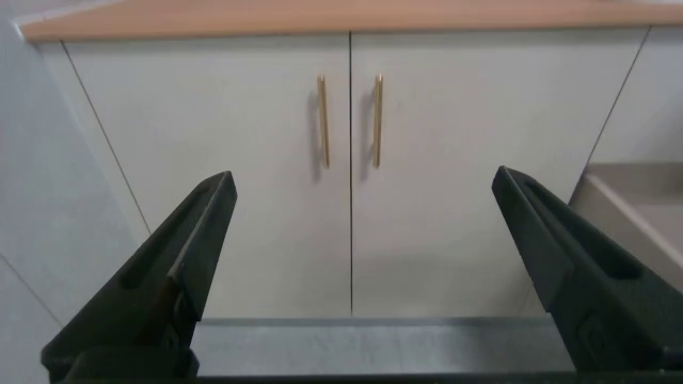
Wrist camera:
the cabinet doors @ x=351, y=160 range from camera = 0.583 meters
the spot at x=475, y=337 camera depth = 0.916 meters
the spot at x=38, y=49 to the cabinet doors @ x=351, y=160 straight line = 0.475 meters
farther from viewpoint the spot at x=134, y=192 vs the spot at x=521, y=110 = The spot at x=134, y=192
